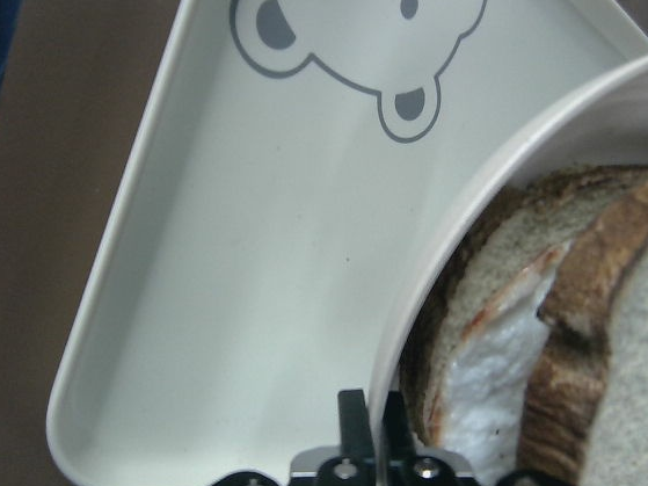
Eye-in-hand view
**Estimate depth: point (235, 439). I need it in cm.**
22.6 cm.

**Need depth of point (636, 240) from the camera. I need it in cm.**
15.9 cm.

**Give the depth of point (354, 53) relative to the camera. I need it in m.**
0.209 m.

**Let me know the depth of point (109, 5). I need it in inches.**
6.6 in.

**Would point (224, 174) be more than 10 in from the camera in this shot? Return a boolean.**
False

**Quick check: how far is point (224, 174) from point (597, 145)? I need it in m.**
0.133 m.

